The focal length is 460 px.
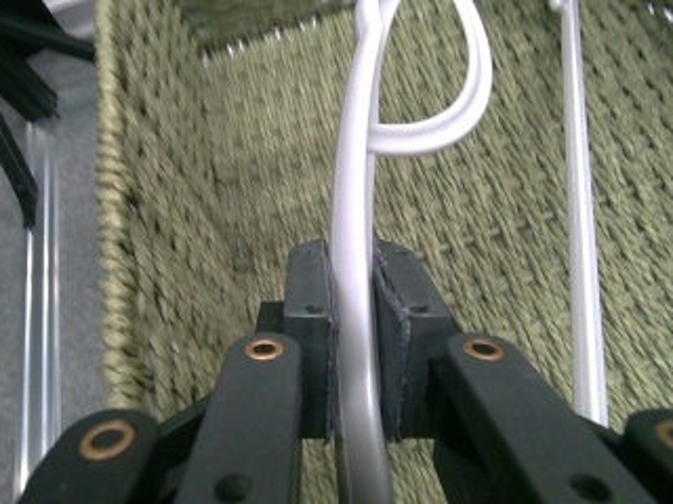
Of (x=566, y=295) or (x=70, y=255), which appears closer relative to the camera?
(x=566, y=295)

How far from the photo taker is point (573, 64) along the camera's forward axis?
24.3 centimetres

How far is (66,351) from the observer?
841 millimetres

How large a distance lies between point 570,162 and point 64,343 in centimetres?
92.3

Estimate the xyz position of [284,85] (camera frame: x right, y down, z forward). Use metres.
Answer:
(-0.031, -0.100, 0.269)

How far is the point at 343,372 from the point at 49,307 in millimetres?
994

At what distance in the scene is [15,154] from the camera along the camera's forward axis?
951 mm

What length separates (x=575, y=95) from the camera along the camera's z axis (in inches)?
9.35

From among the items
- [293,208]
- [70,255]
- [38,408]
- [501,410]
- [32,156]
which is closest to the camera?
[501,410]

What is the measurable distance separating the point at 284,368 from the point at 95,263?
98.5 cm

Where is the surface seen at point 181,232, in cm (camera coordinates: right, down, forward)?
(-5.3, -0.7, 15.2)

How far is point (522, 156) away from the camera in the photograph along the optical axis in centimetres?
23.3

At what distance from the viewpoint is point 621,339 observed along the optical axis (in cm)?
19.3

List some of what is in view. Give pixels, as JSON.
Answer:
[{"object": "pale grey plastic hanger", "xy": [358, 261]}]

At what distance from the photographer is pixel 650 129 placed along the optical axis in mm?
230

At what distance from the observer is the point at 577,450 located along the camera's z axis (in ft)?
0.18

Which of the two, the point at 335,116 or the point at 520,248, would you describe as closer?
the point at 520,248

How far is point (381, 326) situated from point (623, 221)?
0.571 ft
